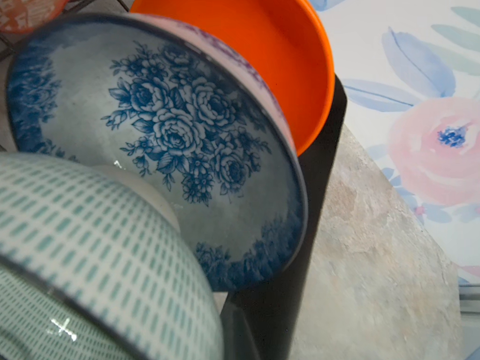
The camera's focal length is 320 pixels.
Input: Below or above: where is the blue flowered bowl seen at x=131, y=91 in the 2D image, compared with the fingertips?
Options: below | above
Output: above
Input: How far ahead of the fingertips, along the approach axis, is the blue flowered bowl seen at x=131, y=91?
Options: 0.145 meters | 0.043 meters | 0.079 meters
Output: 0.079 meters
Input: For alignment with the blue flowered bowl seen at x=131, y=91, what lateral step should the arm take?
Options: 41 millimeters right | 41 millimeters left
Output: 41 millimeters left
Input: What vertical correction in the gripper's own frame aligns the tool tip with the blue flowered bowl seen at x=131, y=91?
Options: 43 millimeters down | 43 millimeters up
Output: 43 millimeters up
